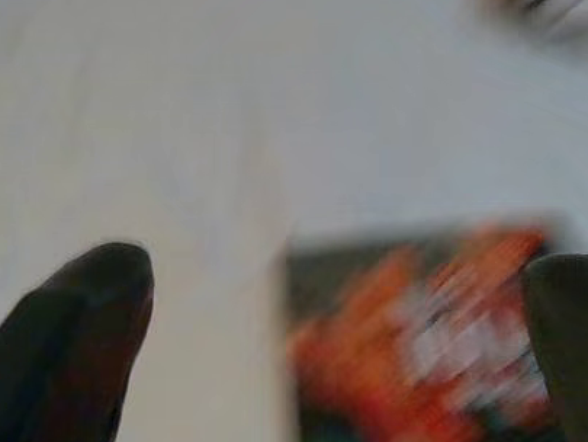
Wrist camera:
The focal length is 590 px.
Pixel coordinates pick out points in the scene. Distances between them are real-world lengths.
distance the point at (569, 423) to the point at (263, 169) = 0.30 m
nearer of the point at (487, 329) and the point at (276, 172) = The point at (487, 329)
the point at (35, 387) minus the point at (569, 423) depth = -0.03 m
